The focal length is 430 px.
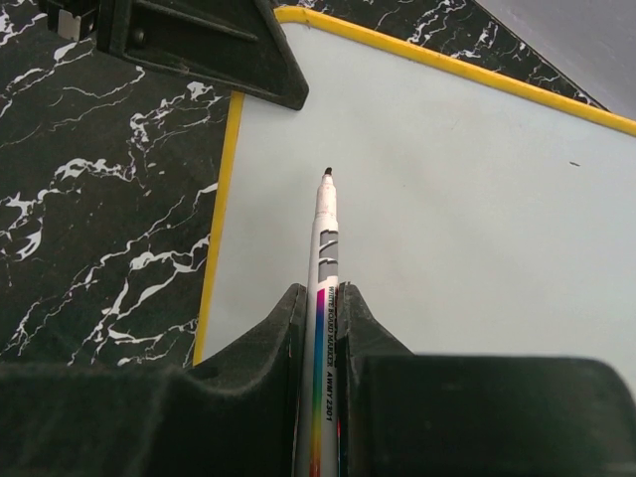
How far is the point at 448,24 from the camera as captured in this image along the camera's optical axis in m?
0.533

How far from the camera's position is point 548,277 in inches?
10.44

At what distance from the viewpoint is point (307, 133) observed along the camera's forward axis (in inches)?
8.53

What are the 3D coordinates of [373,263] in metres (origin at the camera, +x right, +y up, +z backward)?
(0.034, -0.016, -0.263)

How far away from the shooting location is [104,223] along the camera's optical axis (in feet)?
1.274

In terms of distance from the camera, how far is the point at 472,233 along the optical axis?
9.82 inches

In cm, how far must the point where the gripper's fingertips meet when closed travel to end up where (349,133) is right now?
10.0

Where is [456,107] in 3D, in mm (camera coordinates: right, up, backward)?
(68, 64, -207)

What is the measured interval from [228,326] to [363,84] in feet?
0.592

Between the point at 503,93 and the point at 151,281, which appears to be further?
the point at 151,281

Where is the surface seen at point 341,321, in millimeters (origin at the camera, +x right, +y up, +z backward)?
(6, -22, -112)

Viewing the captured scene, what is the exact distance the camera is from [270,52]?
0.617 feet

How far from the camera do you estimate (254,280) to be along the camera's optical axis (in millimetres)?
271

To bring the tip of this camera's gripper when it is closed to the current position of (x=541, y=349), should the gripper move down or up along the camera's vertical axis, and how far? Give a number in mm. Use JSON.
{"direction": "down", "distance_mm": 61}

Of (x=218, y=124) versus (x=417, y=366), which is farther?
(x=218, y=124)

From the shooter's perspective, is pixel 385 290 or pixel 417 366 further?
pixel 385 290

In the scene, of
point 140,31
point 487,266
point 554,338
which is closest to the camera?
point 140,31

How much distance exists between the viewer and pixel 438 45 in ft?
1.706

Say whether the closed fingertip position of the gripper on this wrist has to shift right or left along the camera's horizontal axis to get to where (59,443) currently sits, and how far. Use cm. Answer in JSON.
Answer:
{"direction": "left", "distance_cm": 2.0}

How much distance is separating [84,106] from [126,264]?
160 millimetres

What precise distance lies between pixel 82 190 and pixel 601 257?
16.21 inches

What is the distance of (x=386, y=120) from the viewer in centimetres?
21.2

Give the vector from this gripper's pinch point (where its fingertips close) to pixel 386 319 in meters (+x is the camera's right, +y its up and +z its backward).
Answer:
(0.044, -0.036, -0.139)

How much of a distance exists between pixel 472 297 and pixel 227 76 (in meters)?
0.197

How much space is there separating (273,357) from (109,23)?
0.149m

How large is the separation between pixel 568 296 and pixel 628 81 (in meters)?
0.415

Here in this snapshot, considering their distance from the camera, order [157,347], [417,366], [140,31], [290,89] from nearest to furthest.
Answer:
[417,366] < [140,31] < [290,89] < [157,347]
